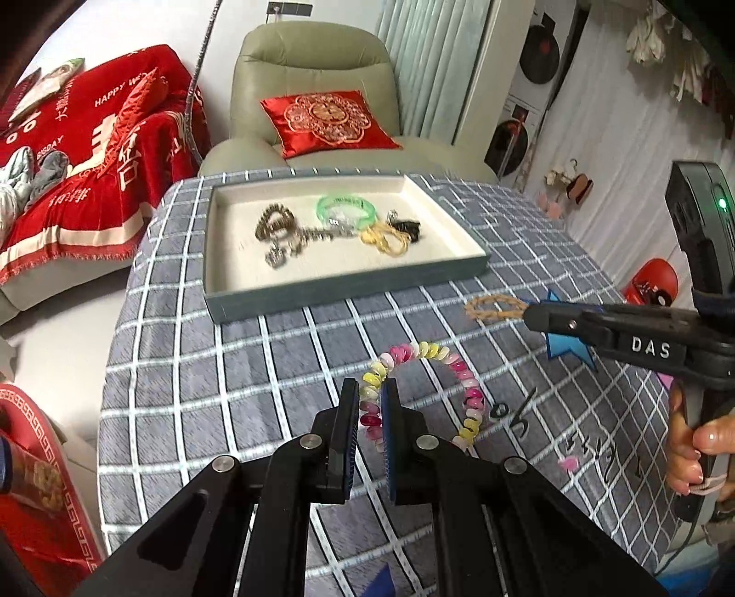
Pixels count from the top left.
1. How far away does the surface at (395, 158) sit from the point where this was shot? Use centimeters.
Close to 80.4 centimeters.
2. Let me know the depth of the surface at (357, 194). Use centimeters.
The surface at (357, 194) sits about 39.2 centimeters away.
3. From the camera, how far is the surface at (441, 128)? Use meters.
About 1.074 meters.
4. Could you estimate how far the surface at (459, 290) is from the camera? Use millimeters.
It's 292 millimeters away.
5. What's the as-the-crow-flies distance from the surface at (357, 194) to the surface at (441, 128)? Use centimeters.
Roughly 102.1 centimeters.
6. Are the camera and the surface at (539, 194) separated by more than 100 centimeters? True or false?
true
